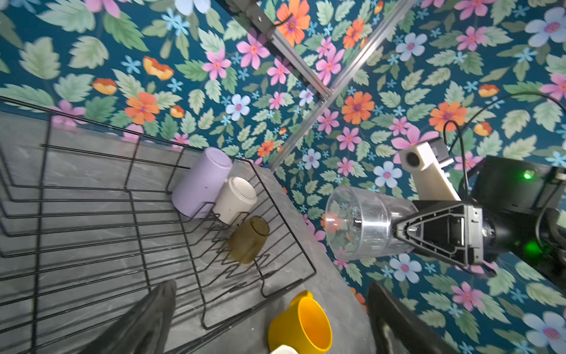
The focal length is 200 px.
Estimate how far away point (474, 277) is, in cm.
56.4
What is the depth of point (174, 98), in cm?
52.0
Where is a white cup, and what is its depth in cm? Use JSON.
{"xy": [236, 199], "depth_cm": 44.2}
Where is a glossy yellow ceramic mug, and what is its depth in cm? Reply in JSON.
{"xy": [301, 329], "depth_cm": 32.2}
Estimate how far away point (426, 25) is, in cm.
66.8
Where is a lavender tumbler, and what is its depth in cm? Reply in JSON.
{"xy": [197, 189], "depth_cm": 39.0}
